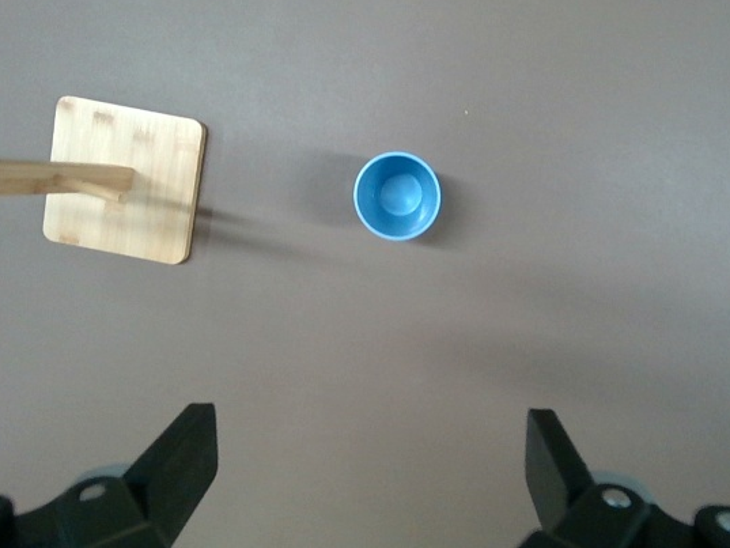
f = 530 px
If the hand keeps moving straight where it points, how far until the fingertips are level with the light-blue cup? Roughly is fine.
~41cm
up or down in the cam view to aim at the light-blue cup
up
